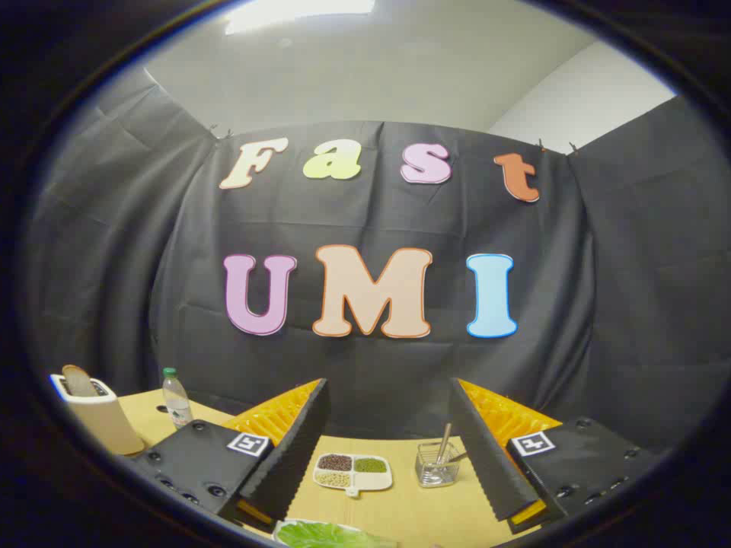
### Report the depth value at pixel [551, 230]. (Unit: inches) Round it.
Somewhere near 30 inches.

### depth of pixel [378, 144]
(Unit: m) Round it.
About 0.90 metres.

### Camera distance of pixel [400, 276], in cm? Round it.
Around 76 centimetres.

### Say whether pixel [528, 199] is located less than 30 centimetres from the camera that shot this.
No

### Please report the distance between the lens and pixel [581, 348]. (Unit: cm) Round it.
About 61 centimetres from the camera.

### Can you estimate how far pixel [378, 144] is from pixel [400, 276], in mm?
Roughly 642 millimetres in a straight line.

